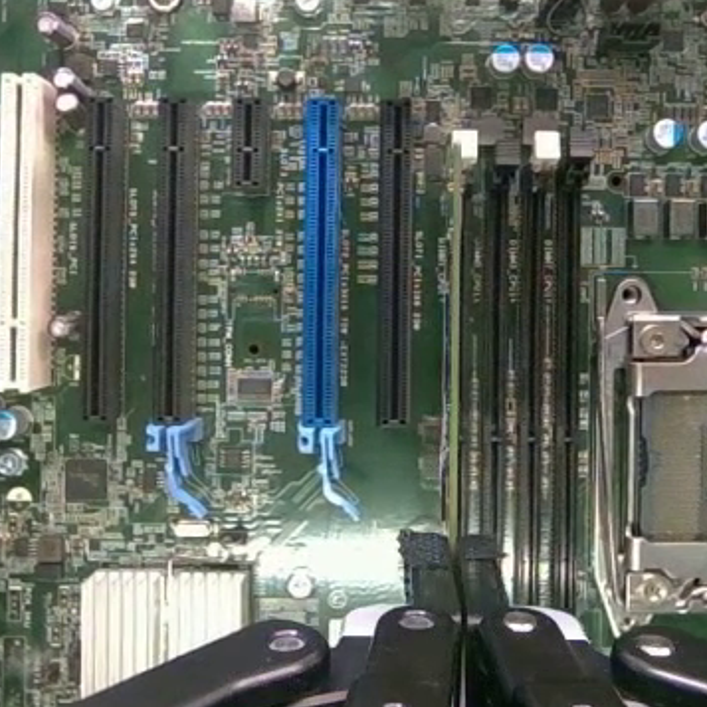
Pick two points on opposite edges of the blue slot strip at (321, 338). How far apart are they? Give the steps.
Actual span: about 11.0 cm
Edge pixels: (311, 97), (328, 501)
Apparent span = sqrt((328 - 311)^2 + (501 - 97)^2) = 404 px
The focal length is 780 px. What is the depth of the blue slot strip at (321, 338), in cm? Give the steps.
Distance from the camera = focal length * actual span / apparent span = 780 * 11.0 / 404 = 21.2 cm
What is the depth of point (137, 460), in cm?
22.4
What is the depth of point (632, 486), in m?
0.221
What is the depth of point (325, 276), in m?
0.216
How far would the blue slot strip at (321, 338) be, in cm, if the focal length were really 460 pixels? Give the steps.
Distance from the camera = focal length * actual span / apparent span = 460 * 11.0 / 404 = 12.5 cm
